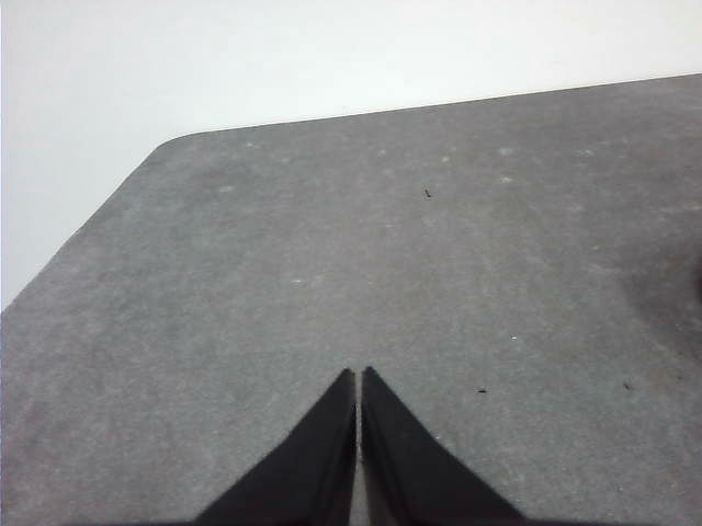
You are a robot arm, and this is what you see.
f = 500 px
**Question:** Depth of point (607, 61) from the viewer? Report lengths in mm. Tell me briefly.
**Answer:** Roughly 671 mm.

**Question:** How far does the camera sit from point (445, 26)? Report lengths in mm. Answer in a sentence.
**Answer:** That's 642 mm.

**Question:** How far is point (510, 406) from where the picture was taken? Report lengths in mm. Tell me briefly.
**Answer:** 256 mm from the camera.

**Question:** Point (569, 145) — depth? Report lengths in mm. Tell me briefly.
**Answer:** Looks like 527 mm.

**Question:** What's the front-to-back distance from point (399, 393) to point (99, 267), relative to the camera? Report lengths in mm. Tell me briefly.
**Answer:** Around 151 mm deeper.

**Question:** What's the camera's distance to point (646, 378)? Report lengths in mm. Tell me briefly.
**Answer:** Roughly 261 mm.

